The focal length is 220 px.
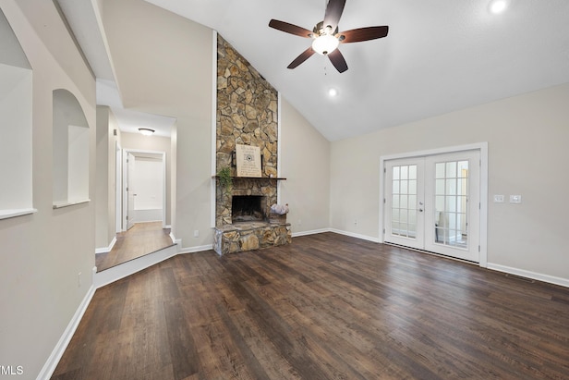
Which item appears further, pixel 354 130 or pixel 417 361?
pixel 354 130

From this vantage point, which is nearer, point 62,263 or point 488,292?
point 62,263

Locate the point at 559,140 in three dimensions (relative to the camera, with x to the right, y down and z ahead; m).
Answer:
(3.81, -0.68, 2.95)

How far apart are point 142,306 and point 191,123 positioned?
10.8 feet

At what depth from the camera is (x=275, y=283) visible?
2977mm

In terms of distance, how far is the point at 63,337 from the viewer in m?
1.79

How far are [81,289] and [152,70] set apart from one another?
3601mm

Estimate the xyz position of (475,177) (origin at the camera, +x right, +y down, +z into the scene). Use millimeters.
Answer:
(3333, -212, 3733)

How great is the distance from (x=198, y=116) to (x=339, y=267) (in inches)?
155

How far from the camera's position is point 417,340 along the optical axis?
186 cm

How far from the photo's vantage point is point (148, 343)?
1.84 metres

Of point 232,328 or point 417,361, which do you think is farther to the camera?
point 232,328

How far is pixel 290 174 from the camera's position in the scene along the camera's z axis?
228 inches

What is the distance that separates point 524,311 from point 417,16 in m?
3.81

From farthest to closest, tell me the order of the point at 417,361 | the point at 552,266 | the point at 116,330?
the point at 552,266 → the point at 116,330 → the point at 417,361

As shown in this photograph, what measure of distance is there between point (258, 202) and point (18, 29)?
4718 mm

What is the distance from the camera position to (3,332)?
44.2 inches

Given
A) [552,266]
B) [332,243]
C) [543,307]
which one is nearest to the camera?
[543,307]

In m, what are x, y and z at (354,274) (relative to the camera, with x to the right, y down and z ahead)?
(1.07, 1.28, 3.31)

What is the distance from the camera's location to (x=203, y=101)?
4.50m

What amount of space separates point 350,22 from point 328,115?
7.56ft

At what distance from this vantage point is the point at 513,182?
10.9ft

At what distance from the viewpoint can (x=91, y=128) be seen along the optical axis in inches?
105
